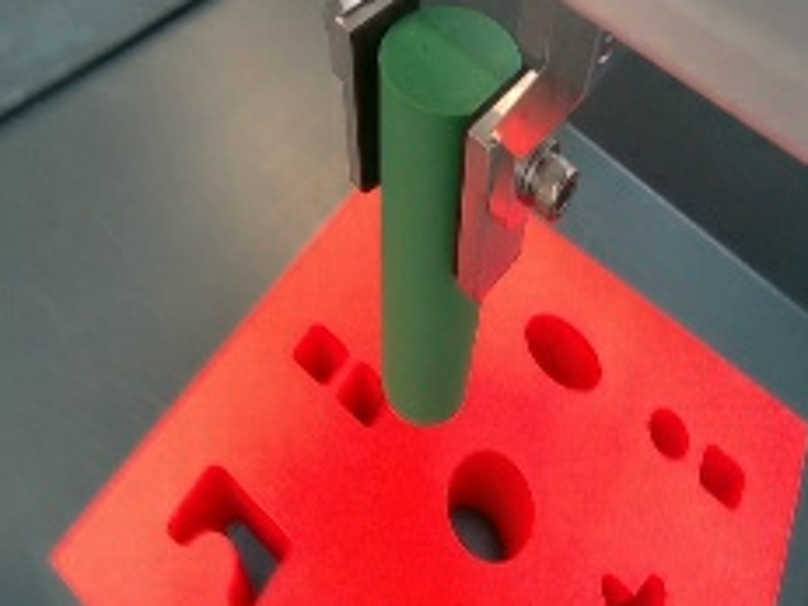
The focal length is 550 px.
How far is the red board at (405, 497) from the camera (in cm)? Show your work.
True size ≈ 26.1 cm
Edge pixels: (139, 451), (780, 563)
Apparent size = sqrt((780 - 139)^2 + (563 - 451)^2) = 651 px
Depth = focal length * true size / apparent size = 550 * 26.1 / 651 = 22.1 cm
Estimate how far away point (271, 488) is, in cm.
21.4
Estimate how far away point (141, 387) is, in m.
0.280
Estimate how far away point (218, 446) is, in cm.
21.9
